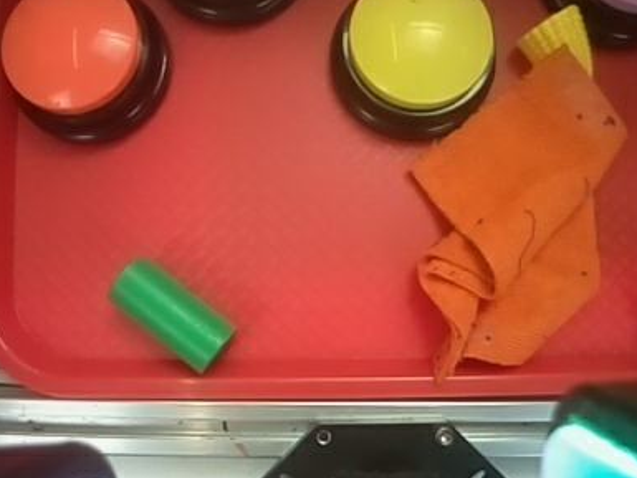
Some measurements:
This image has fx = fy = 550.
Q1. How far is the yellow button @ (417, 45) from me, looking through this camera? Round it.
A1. 0.26 m

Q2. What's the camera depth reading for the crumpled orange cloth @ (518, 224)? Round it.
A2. 0.26 m

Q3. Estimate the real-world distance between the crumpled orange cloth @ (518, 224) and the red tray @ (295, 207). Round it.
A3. 0.11 m

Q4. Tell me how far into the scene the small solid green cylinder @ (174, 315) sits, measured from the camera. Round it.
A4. 0.26 m

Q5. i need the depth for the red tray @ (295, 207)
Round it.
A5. 0.29 m

